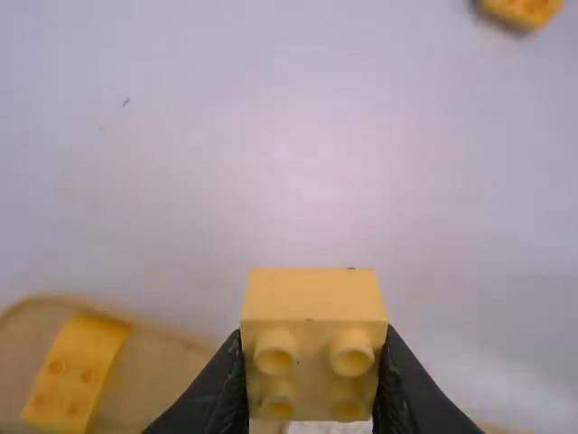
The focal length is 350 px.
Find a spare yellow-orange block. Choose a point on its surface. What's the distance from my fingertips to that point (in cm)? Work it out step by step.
Where the fingertips would meet: pixel (298, 348), depth ~ 9.5 cm
Spare yellow-orange block: pixel (72, 375), depth ~ 18.3 cm
Forward = object depth - fingertip depth = 18.3 - 9.5 = 8.8 cm
Right of the fingertips ~ -11.8 cm
Down from the fingertips ~ 4.7 cm
Distance = sqrt(forward**2 + right**2 + down**2) = sqrt(8.8**2 + (-11.8)**2 + 4.7**2) = 15.5 cm
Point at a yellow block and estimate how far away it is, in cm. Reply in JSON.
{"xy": [313, 294], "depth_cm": 8.8}
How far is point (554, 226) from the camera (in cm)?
27.2
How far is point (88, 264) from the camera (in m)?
0.209
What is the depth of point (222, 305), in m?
0.221
